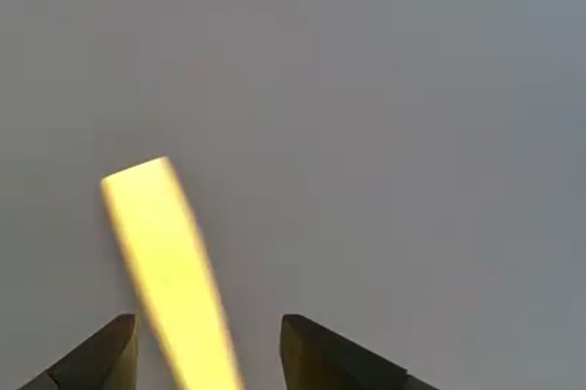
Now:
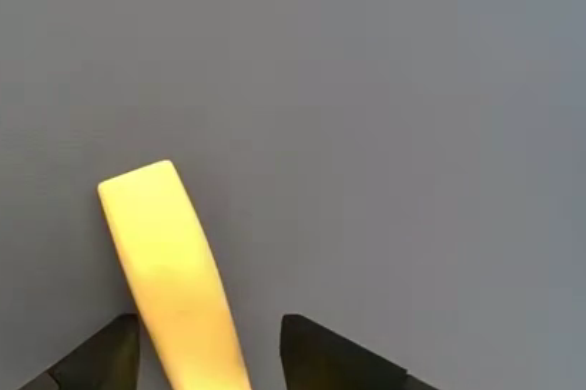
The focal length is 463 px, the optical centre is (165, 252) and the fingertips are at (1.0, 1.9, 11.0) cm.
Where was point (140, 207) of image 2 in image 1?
[133, 201]
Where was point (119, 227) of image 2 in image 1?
[120, 222]
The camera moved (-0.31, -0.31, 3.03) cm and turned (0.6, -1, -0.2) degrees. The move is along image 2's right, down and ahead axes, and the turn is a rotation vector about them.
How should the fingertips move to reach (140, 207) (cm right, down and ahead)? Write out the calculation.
In image 1: (133, 201)
Lens distortion: small
With the camera's turn undone = (133, 201) rotated by (-0.6, 1, 0.2) degrees = (141, 206)
Disparity in x = 141 - 140 = 1 px, too small to triangulate
Depth: about 9.3 cm
Right of the camera = (x - centre x) * depth / focal length = (140 - 165) * 9.3 / 463 = -0.5 cm
Down from the camera = (y - centre y) * depth / focal length = (207 - 252) * 9.3 / 463 = -0.9 cm
Offset = (right, down, depth) - fingertips = (-0.5, -0.9, 9.3) - (1.0, 1.9, 11.0) = (-1.5, -2.8, -1.7) cm
Is that point where the fingertips would close? no
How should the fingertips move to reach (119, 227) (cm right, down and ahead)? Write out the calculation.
In image 1: (120, 222)
Lens distortion: small
With the camera's turn undone = (120, 222) rotated by (-0.6, 1, 0.2) degrees = (128, 227)
Disparity in x = 128 - 119 = 9 px, too small to triangulate
Depth: about 9.3 cm
Right of the camera = (x - centre x) * depth / focal length = (119 - 165) * 9.3 / 463 = -0.9 cm
Down from the camera = (y - centre y) * depth / focal length = (227 - 252) * 9.3 / 463 = -0.5 cm
Offset = (right, down, depth) - fingertips = (-0.9, -0.5, 9.3) - (1.0, 1.9, 11.0) = (-1.9, -2.4, -1.7) cm
Is that point where the fingertips would close? no
